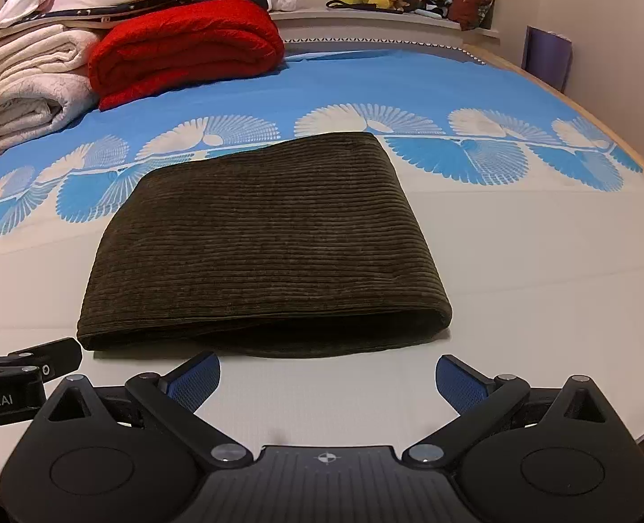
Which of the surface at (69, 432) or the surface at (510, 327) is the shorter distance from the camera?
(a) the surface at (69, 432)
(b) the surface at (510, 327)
(a) the surface at (69, 432)
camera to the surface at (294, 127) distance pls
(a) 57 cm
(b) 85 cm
(a) 57 cm
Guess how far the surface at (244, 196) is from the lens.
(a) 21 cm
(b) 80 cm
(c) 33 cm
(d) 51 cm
(c) 33 cm
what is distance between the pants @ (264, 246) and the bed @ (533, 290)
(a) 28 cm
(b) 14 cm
(a) 28 cm
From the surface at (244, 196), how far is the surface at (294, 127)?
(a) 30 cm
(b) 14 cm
(a) 30 cm
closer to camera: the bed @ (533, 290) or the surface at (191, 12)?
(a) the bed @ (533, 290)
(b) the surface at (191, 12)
(a) the bed @ (533, 290)
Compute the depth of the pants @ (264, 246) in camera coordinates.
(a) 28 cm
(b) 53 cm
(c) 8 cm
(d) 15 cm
(a) 28 cm
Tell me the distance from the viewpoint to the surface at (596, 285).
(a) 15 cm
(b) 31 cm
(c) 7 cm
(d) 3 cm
(b) 31 cm
